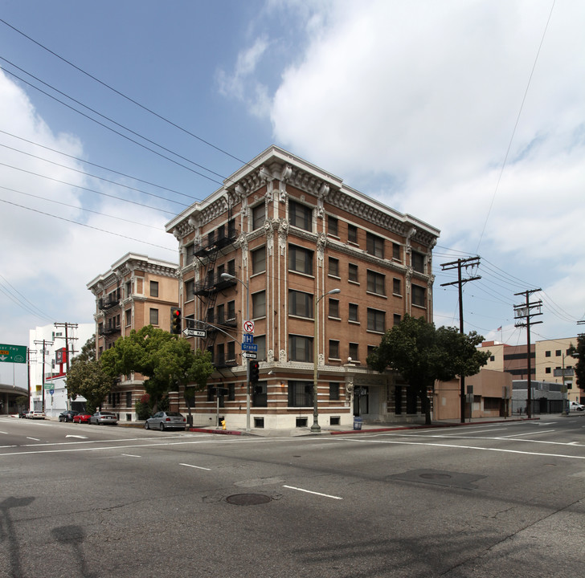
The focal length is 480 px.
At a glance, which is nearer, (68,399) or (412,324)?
(412,324)

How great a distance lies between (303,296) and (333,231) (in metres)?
6.38

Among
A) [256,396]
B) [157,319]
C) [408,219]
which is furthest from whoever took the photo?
[157,319]

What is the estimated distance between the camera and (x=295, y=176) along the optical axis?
1384 inches

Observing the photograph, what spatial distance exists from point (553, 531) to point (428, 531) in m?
1.86

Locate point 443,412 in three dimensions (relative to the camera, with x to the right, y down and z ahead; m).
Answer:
(14.71, 12.04, 47.06)

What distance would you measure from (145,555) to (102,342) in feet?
199

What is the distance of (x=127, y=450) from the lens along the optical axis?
17.5 m

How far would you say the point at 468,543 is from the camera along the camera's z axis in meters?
6.25

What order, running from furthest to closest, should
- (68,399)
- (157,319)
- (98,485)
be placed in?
(68,399) → (157,319) → (98,485)

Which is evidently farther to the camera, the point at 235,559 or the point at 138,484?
the point at 138,484

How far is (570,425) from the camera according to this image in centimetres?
3734

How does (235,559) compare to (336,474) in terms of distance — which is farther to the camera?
(336,474)

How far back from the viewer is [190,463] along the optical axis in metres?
13.4

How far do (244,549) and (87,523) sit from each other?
2.69 meters

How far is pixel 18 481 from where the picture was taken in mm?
10602

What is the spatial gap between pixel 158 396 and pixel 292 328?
14876 millimetres

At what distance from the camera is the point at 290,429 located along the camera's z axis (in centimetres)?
3177

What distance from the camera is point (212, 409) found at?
126 ft

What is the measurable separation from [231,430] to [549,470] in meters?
21.1

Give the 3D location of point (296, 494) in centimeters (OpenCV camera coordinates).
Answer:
(8, 388, 910)

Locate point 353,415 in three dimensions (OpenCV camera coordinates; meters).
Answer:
(4.61, 9.63, 36.66)

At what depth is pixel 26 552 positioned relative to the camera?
228 inches
